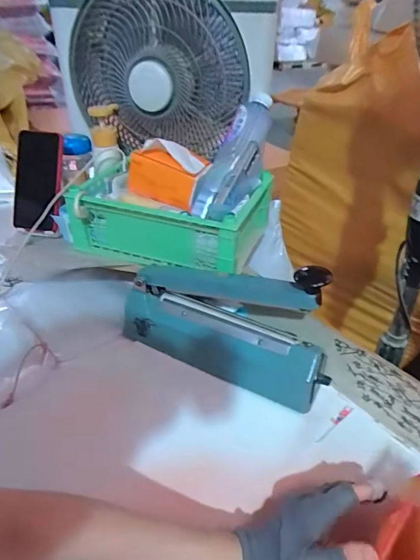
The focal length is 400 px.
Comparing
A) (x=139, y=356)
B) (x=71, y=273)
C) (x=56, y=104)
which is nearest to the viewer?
(x=139, y=356)

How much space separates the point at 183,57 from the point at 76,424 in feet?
1.94

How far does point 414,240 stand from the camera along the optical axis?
551 mm

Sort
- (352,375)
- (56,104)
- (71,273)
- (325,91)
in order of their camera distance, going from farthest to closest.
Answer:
(56,104) > (325,91) > (71,273) > (352,375)

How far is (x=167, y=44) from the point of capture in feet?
2.14

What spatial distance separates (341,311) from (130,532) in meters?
0.84

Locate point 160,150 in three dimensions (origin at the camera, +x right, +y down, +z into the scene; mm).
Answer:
(-81, -212, 657)

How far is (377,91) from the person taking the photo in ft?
2.62

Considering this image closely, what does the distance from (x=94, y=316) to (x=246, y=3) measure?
541 mm

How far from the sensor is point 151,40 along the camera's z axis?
2.154 ft

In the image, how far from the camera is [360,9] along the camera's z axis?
891mm

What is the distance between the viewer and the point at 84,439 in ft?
1.75

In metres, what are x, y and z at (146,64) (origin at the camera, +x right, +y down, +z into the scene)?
(-0.104, -0.352, 0.655)

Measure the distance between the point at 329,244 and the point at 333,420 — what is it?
1.720 feet

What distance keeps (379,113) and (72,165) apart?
2.026 feet

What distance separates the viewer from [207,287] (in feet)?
1.82

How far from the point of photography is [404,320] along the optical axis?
626 mm

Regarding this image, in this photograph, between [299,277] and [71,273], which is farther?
[71,273]

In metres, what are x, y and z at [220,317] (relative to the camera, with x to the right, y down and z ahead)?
(0.015, 0.054, 0.577)

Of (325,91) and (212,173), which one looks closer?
(212,173)

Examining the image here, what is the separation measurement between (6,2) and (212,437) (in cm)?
224.1

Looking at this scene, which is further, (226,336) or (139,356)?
(139,356)

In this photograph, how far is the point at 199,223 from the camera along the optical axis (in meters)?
0.56
